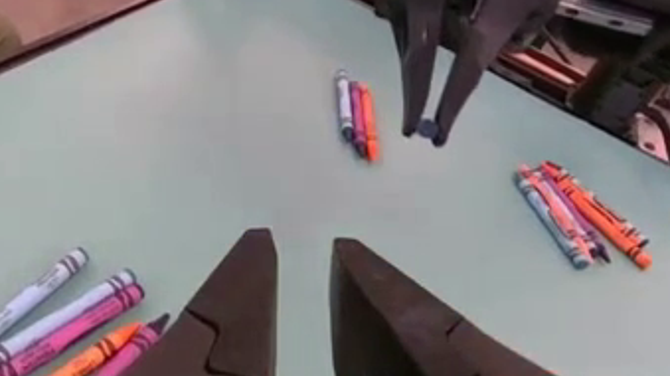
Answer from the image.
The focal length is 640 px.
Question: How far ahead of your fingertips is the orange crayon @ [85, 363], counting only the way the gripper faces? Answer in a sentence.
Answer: In the gripper's forward direction, the gap from the tips to the orange crayon @ [85, 363] measures 4.7 inches.

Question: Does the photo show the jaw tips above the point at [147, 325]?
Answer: Yes.

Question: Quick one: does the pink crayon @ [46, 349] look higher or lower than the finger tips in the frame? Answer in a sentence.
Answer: The pink crayon @ [46, 349] is lower in the frame.

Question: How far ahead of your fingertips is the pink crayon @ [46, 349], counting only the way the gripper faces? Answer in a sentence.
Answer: In the gripper's forward direction, the gap from the tips to the pink crayon @ [46, 349] measures 4.8 inches.

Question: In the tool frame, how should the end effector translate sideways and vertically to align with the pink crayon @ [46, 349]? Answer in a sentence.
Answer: The alignment correction needed for the pink crayon @ [46, 349] in the gripper frame is 3.7 inches to the left and 4.4 inches down.

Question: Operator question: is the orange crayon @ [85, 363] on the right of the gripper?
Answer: no

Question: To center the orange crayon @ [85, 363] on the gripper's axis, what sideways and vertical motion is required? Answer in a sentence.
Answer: To line the gripper up with the orange crayon @ [85, 363] in its own frame, it should move 3.1 inches to the left and 4.6 inches down.

